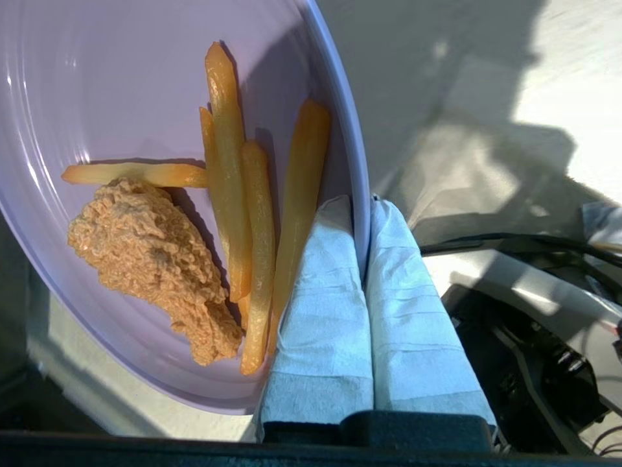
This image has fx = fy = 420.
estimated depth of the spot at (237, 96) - 15.9 cm
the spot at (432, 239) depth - 21.2 cm
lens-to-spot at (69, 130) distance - 20.8 cm
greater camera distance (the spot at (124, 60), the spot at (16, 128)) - The spot at (16, 128)
